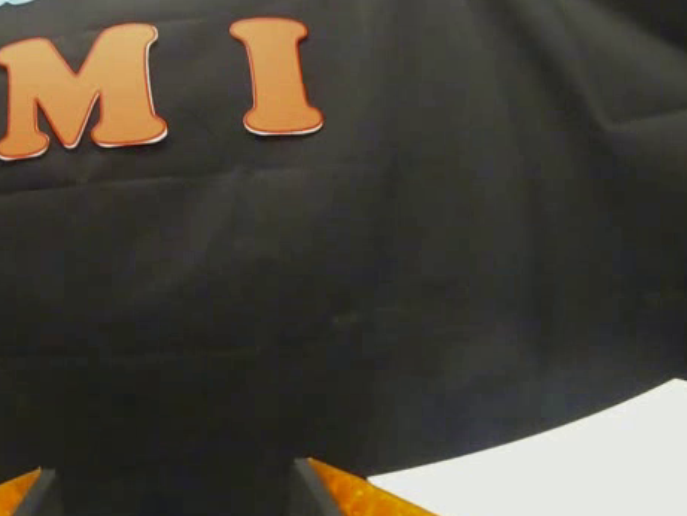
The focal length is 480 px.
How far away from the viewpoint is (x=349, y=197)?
1.183 metres

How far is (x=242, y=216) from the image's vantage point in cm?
111.6

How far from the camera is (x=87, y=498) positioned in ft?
3.436

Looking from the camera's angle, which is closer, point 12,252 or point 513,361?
point 12,252

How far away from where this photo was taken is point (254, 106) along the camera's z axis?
113.0 cm

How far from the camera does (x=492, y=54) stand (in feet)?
4.223

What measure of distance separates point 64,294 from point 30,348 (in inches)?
7.60

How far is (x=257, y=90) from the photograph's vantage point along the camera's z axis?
1133mm

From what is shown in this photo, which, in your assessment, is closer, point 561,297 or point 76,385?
point 76,385

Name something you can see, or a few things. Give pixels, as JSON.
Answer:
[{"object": "white tabletop", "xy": [637, 486]}]

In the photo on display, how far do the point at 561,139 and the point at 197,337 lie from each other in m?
1.196

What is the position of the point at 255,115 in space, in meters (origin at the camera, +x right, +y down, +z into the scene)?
(-0.198, -0.404, 1.130)

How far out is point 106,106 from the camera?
1034 mm

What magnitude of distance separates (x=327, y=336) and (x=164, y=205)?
536mm

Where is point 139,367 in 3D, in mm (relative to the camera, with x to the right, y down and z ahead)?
(-483, 310, 1062)

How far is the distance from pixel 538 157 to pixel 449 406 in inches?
31.98

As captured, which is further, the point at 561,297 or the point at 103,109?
the point at 561,297

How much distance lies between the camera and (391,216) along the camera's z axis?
1.207 meters
